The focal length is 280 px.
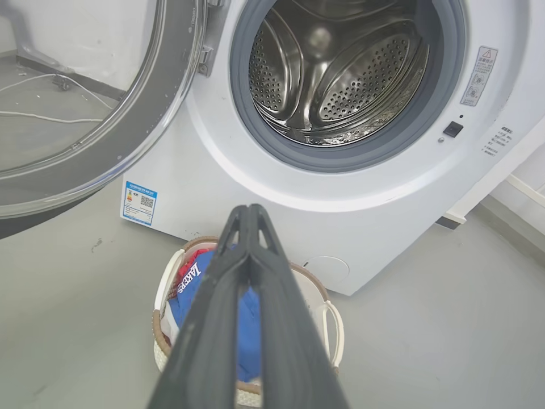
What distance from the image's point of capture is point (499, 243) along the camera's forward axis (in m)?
1.429

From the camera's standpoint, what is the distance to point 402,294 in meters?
0.869

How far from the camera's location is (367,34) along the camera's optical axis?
70.2cm

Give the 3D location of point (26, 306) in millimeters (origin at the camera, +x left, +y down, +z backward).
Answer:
(435, 182, -451)

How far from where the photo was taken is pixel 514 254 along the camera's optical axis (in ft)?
4.639

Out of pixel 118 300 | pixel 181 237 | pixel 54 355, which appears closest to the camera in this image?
pixel 54 355

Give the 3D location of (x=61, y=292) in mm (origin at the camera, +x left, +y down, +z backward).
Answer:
(399, 167, -491)

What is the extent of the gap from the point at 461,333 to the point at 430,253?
32.9cm

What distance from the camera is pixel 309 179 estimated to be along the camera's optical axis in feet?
1.774

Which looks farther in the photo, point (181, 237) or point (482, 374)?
point (482, 374)

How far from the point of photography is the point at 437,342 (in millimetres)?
783

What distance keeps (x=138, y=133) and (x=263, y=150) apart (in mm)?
247

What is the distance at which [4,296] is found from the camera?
0.446 metres

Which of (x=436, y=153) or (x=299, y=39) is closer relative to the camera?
(x=436, y=153)

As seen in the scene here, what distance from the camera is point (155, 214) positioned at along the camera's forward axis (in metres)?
0.606

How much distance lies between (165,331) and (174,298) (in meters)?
0.052

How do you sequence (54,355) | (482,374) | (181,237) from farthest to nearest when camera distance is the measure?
(482,374)
(181,237)
(54,355)

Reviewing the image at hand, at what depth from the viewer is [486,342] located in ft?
2.823

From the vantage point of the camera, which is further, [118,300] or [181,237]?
[181,237]

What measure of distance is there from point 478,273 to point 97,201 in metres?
1.367

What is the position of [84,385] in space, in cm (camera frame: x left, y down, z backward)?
(29.5, 28.7, -41.1)

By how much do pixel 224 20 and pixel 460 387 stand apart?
0.952 m

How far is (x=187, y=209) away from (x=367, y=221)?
376 mm
